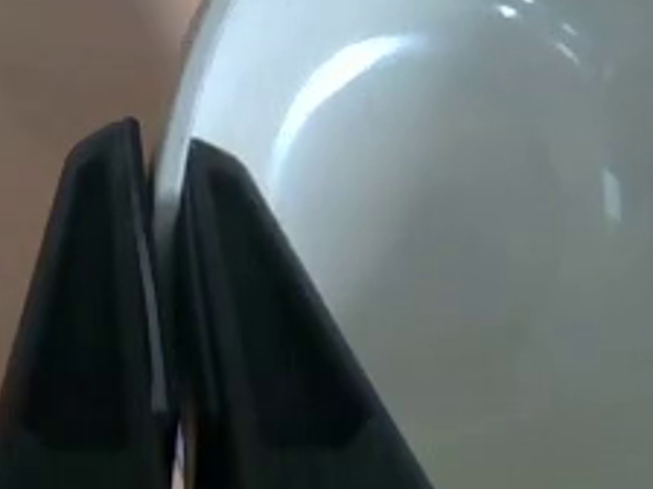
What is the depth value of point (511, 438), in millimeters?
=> 180 millimeters
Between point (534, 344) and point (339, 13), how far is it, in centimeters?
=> 7.1 centimeters
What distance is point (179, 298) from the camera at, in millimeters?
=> 100 millimeters
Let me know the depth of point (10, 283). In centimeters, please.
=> 15.1 centimeters
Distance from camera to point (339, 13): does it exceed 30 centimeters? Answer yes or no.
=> no
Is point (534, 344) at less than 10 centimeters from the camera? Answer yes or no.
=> no
